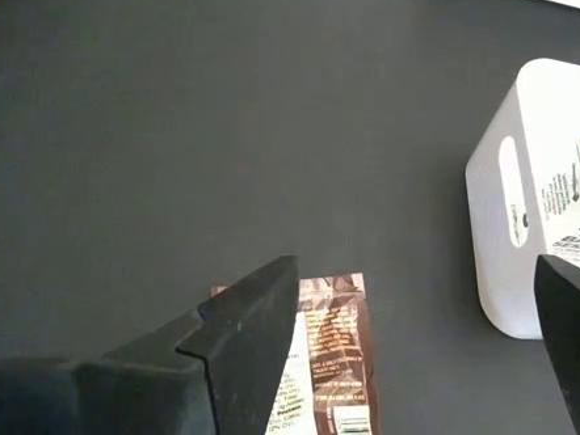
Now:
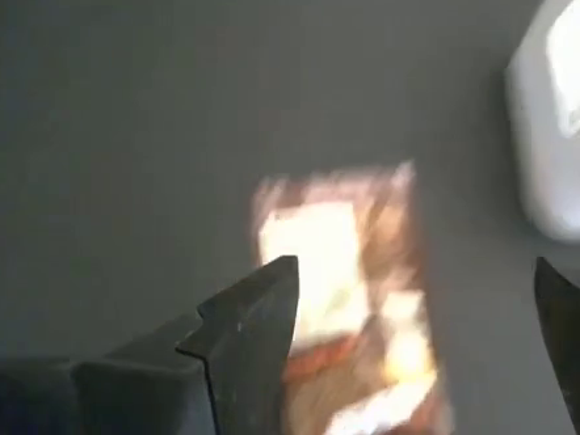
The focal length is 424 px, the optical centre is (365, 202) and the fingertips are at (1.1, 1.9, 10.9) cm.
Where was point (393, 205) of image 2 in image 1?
[350, 305]
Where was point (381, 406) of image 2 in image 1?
out of view
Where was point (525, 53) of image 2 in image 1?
[480, 158]
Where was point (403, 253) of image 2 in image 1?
[359, 353]
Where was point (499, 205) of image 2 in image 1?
[455, 303]
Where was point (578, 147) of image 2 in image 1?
[523, 257]
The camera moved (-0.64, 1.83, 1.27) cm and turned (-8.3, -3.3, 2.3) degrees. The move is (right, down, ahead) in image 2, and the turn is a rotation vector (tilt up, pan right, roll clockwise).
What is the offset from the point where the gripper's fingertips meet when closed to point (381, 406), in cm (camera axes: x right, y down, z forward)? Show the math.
In image 1: out of view, so can't triangulate
Estimated depth ≈ 18.7 cm
Right of the camera = (x - centre x) · depth / focal length = (381 - 365) · 18.7 / 424 = 0.7 cm
Down from the camera = (y - centre y) · depth / focal length = (406 - 202) · 18.7 / 424 = 9.0 cm
Offset = (right, down, depth) - fingertips = (0.7, 9.0, 18.7) - (1.1, 1.9, 10.9) = (-0.4, 7.1, 7.8) cm
Between the fingers? no
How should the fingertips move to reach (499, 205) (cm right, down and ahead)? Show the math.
In image 1: (455, 303)
Lens distortion: small
Corrected for the turn = (455, 303) rotated by (8.3, 3.3, -2.3) degrees = (481, 237)
Parallax in y = 237 - 205 = 32 px
Pixels from centre = 237 - 202 = 35 px
Depth = (focal length · move down - pixels from centre · move ahead) / parallax = (424 · 1.83 - 35 · 1.27) / 32 = (775.92 - 44.45) / 32 = 731.47 / 32 = 22.9 cm
Right of the camera = (x - centre x) · depth / focal length = (499 - 365) · 22.9 / 424 = 7.2 cm
Down from the camera = (y - centre y) · depth / focal length = (205 - 202) · 22.9 / 424 = 0.2 cm
Offset = (right, down, depth) - fingertips = (7.2, 0.2, 22.9) - (1.1, 1.9, 10.9) = (6.1, -1.7, 12.0) cm
Between the fingers? no
